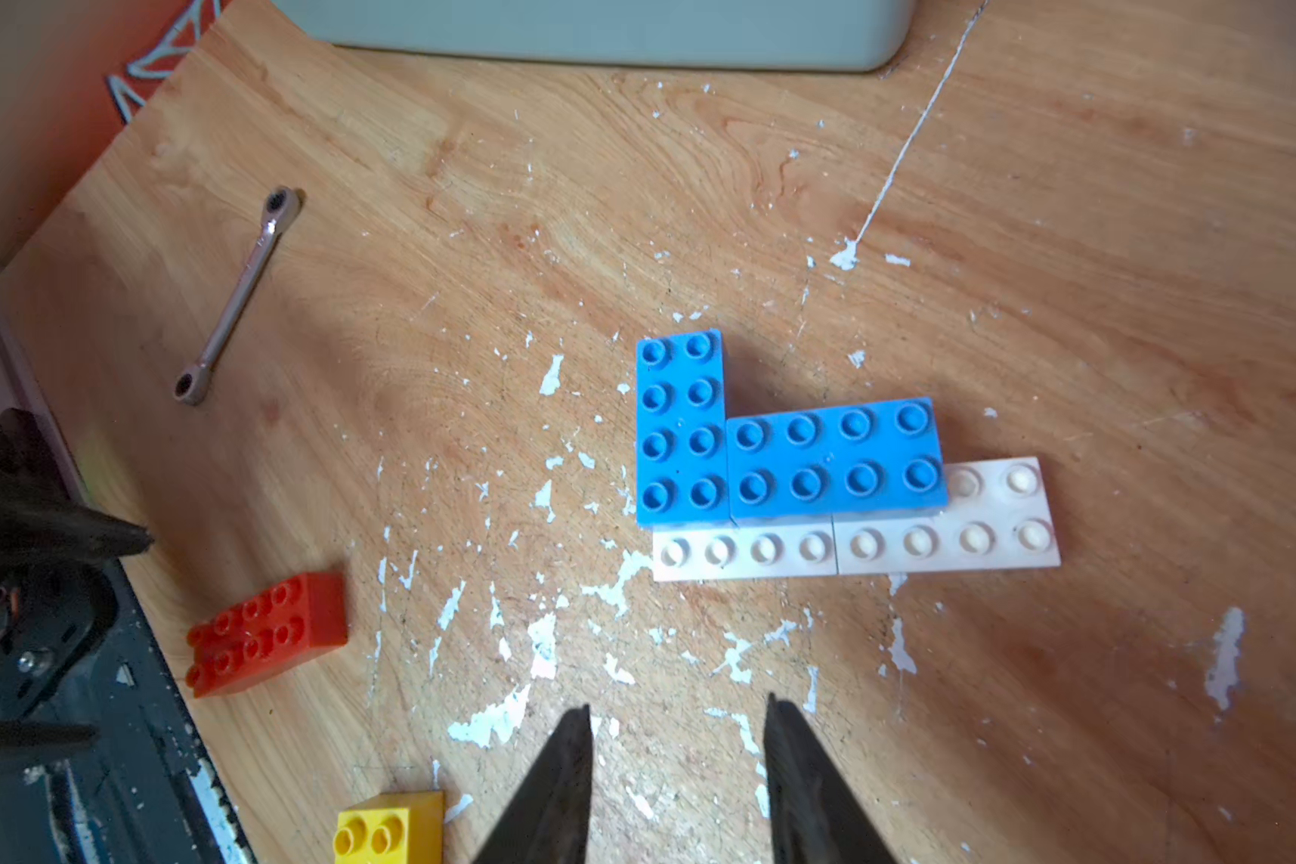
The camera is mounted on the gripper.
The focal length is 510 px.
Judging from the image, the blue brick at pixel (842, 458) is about 6.3 centimetres long.
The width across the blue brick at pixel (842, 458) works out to 3.1 centimetres.
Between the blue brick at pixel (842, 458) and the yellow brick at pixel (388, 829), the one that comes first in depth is the blue brick.
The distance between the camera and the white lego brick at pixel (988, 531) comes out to 16.3 centimetres.
